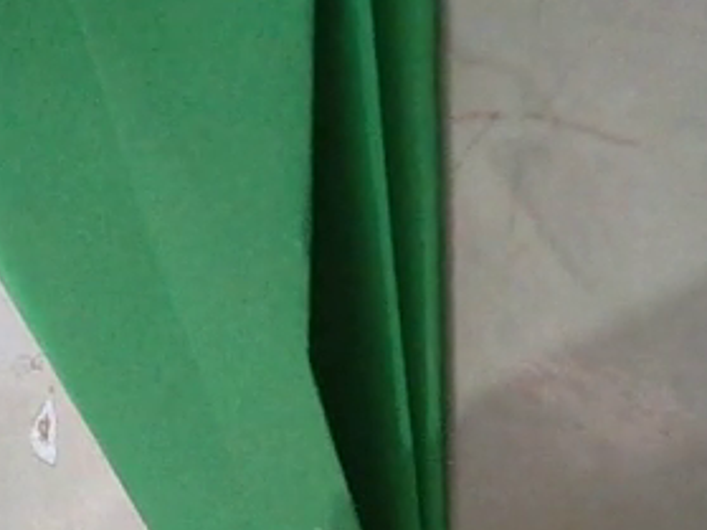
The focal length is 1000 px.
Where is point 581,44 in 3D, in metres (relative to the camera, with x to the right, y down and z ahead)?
(0.012, -0.012, 0.058)

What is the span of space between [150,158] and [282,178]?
1.6cm

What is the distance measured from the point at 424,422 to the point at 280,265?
0.016m

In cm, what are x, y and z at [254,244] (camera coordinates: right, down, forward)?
(-0.8, -0.1, 7.6)

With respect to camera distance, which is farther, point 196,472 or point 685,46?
point 196,472

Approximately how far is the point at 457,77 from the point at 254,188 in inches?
0.73

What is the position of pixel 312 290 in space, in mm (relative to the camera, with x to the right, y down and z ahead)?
(-3, 2, 74)

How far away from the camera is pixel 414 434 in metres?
0.070

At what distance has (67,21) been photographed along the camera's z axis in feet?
0.284

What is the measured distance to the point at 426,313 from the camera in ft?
0.222

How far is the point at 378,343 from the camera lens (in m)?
0.070

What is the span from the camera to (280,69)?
0.070 metres

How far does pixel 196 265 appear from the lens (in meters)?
0.082

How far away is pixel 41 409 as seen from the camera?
11.2cm

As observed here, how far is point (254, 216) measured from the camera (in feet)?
0.248

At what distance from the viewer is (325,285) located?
0.073m

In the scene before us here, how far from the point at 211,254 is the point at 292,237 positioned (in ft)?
0.033

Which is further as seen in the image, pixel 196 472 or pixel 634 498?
pixel 196 472

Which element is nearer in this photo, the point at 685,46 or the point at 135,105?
the point at 685,46

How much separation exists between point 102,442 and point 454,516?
0.045 meters
